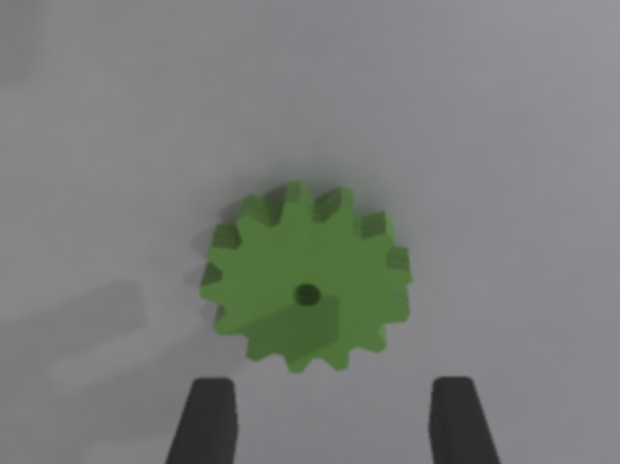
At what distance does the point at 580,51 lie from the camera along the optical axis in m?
0.145

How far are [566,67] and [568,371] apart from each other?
0.287 feet

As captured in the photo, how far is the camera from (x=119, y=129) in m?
0.160

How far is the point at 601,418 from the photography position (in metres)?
0.201

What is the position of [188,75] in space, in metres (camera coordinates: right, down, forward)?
(-0.026, -0.033, 0.152)

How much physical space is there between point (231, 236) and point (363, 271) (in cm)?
3.2

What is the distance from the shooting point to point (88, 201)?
17.0 centimetres

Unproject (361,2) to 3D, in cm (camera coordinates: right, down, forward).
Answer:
(1.0, -4.6, 14.2)

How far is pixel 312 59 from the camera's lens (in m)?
0.149

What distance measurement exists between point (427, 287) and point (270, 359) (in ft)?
0.158

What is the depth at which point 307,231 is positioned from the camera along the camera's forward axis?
0.524 ft

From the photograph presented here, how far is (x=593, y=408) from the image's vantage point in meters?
0.199

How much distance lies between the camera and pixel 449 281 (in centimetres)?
17.8
